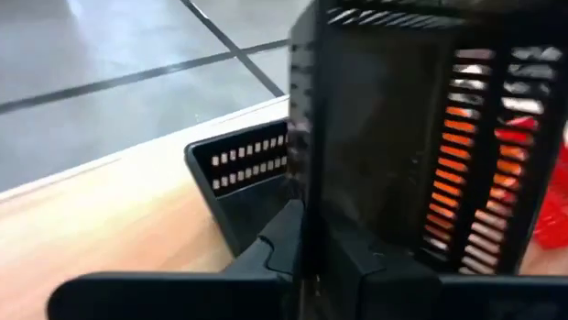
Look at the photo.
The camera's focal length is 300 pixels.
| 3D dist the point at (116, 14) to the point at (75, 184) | 2.27 metres |
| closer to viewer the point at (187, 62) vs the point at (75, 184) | the point at (75, 184) |
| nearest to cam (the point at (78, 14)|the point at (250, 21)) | the point at (78, 14) |
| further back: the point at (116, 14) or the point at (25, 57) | the point at (116, 14) |
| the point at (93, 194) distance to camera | 0.24 metres |
